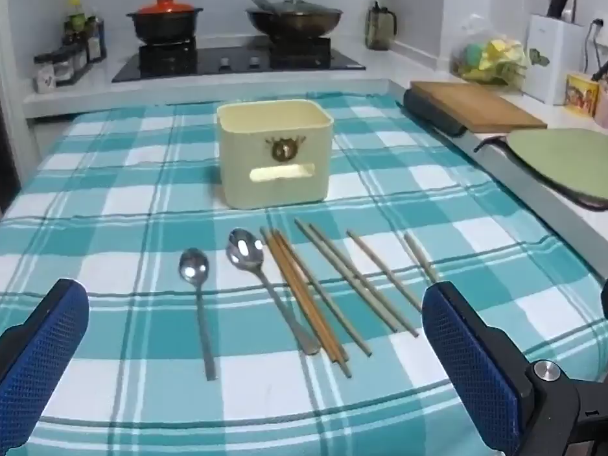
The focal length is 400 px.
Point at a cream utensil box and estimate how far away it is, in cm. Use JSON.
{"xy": [275, 146], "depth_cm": 55.1}
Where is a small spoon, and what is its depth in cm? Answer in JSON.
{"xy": [243, 245], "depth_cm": 48.3}
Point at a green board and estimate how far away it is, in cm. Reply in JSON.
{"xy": [592, 166], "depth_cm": 52.5}
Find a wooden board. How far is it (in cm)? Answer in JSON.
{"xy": [470, 104], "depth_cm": 79.2}
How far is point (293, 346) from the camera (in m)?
0.364
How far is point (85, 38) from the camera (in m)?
1.314
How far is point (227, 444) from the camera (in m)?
0.267
